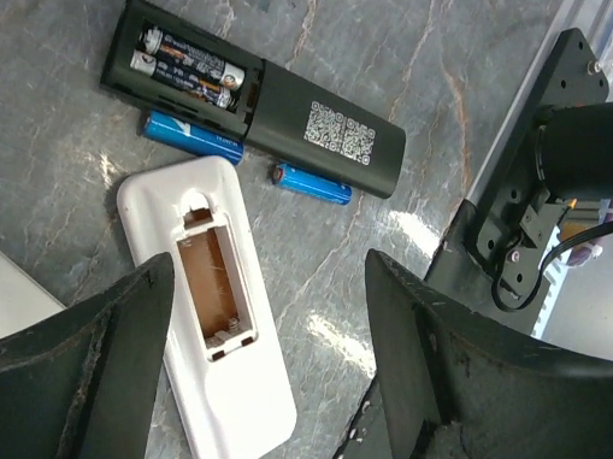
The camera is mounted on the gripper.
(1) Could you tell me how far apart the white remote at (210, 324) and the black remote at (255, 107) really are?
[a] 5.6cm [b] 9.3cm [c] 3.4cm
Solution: [b] 9.3cm
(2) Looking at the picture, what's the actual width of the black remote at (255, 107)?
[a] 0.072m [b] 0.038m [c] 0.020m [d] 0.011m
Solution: [b] 0.038m
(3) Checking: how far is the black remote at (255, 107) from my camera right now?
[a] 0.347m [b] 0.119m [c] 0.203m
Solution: [c] 0.203m
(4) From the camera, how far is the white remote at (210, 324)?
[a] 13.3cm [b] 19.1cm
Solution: [b] 19.1cm
